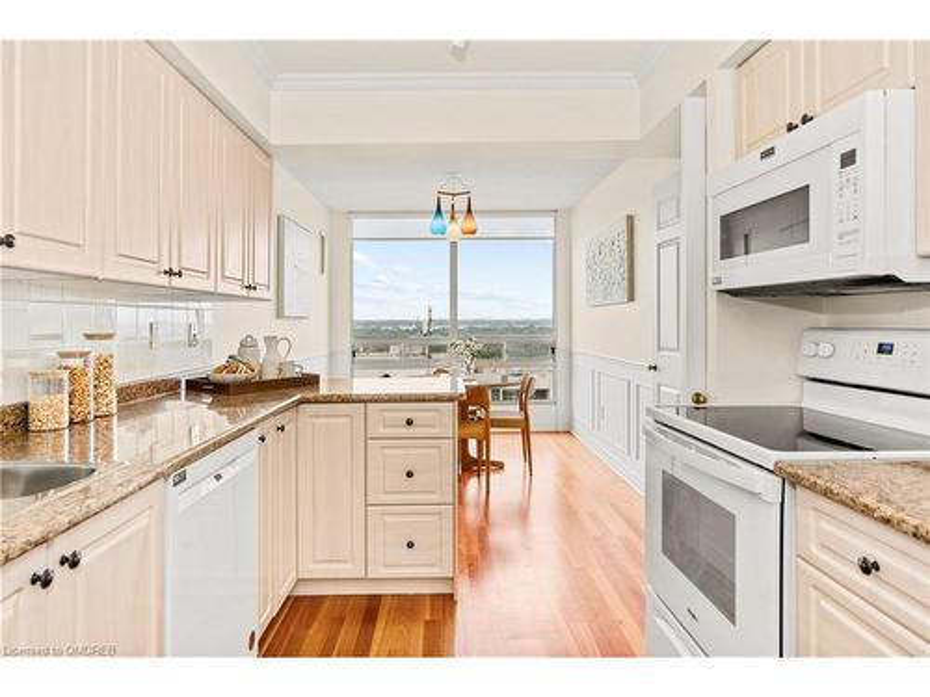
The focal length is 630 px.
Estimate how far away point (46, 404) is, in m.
1.876
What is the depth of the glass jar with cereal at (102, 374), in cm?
219.3
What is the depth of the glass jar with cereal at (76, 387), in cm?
202.7
